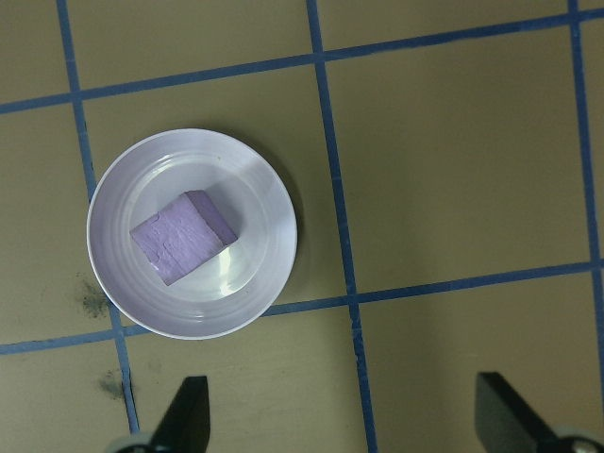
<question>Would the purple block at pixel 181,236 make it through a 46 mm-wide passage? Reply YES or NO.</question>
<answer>NO</answer>
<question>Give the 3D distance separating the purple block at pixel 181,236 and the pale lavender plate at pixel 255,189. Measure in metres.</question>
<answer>0.083 m</answer>
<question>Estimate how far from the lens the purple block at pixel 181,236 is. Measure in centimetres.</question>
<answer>About 39.2 cm.</answer>
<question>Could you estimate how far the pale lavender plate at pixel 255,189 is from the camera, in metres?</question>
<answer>It's 0.423 m away.</answer>
